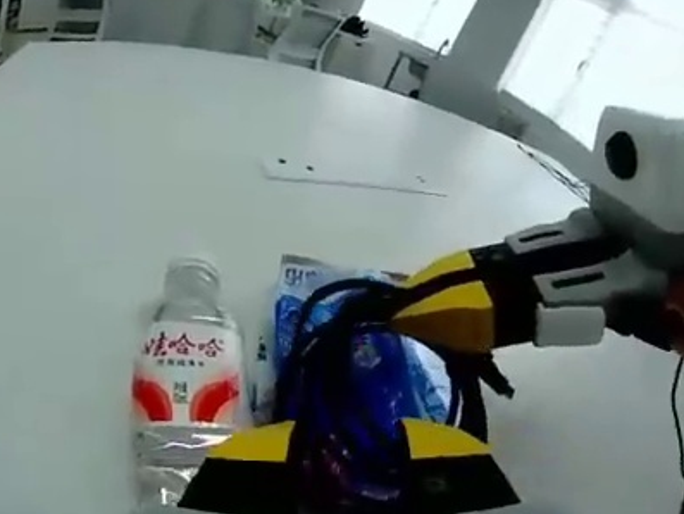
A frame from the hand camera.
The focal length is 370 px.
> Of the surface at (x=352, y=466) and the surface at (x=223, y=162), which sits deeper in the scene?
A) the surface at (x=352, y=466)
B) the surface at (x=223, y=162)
B)
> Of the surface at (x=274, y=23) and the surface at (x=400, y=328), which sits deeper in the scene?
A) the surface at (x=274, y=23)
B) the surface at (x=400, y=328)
A)
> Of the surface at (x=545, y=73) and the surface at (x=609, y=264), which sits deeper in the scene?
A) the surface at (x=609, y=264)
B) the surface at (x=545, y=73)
B)
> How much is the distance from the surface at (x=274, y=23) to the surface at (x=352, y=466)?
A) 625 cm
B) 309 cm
B)
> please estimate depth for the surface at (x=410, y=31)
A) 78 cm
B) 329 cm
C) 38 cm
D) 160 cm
B)
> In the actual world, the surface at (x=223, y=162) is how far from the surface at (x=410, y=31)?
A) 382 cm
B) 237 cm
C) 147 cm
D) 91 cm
A)
